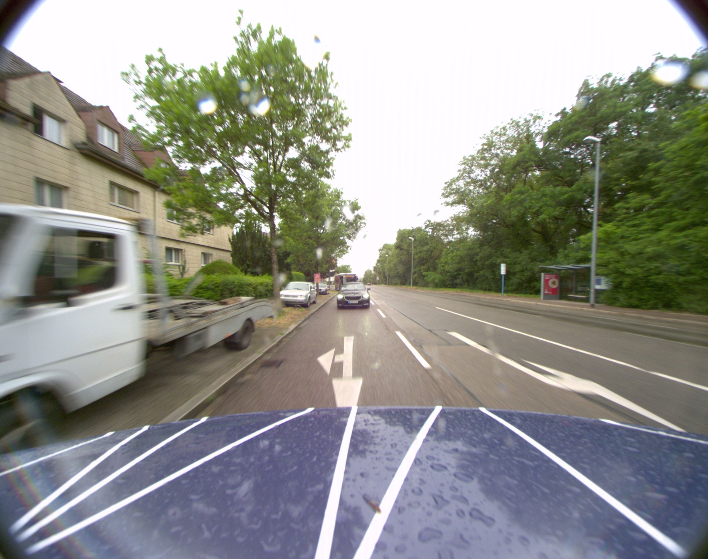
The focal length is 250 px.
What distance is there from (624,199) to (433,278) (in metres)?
26.3

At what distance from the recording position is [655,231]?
46.7ft

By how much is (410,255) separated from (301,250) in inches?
1531

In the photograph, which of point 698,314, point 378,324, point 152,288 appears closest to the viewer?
point 152,288

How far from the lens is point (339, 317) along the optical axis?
11385 millimetres

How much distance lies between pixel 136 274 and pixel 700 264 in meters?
21.7

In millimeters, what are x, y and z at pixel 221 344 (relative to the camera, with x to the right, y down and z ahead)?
(-2359, 1104, 4381)

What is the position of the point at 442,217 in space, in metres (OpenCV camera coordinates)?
(16.69, -12.31, 47.47)

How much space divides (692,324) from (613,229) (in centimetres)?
958

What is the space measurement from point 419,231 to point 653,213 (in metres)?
35.1

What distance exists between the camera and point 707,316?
1085 cm

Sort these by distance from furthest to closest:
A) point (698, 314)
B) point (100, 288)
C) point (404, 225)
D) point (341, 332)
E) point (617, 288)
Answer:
1. point (404, 225)
2. point (617, 288)
3. point (698, 314)
4. point (341, 332)
5. point (100, 288)

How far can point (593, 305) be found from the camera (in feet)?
50.2

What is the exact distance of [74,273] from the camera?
2361 mm

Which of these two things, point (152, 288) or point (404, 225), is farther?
point (404, 225)

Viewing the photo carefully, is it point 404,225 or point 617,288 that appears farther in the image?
point 404,225

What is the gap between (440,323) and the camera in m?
8.61

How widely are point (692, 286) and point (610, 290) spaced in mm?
4097

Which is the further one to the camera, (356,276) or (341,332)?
(356,276)

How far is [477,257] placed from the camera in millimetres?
35112

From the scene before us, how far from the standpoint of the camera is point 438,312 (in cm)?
1133

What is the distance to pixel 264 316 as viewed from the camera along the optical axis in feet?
21.4

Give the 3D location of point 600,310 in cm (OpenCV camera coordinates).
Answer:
(1346, 156, 1365)
